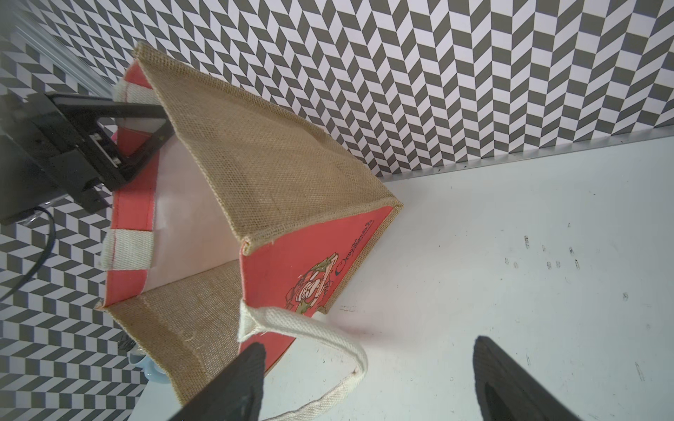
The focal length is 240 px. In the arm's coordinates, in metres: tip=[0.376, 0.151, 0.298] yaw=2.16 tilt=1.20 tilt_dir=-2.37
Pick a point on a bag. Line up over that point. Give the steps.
Bag: at (262, 156)
Where the gripper would land: (446, 405)
Offset right in the image ~ -0.064 m
Offset up in the image ~ 0.124 m
Image right, in the arm's axes = (cos(yaw), sin(yaw)) = (cos(2.16), sin(2.16)) = (-0.556, 0.831)
Image up, in the arm's axes = (-sin(yaw), cos(yaw)) = (-0.831, -0.556)
Move = offset right * image right + offset up * image up = -0.064 * (-0.556, 0.831) + 0.124 * (-0.831, -0.556) = (-0.067, -0.122) m
Goal = tip + move = (0.376, 0.151) + (-0.067, -0.122) = (0.309, 0.029) m
Length of the move = sqrt((-0.067)**2 + (-0.122)**2) = 0.139 m
Lined up to begin with (within 0.02 m)? 0.139 >= 0.02, so no
